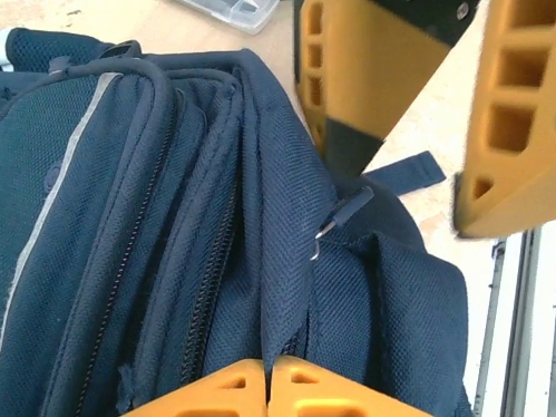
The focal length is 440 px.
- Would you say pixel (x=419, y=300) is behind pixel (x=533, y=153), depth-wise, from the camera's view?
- yes
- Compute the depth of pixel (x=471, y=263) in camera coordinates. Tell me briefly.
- From the viewpoint of this photo, pixel (x=471, y=263) is 27.2 centimetres away.
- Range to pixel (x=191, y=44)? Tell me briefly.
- Pixel (x=191, y=44) is at a depth of 36.5 centimetres.
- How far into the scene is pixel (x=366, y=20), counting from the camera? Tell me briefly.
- Pixel (x=366, y=20) appears at a camera distance of 13.7 centimetres.
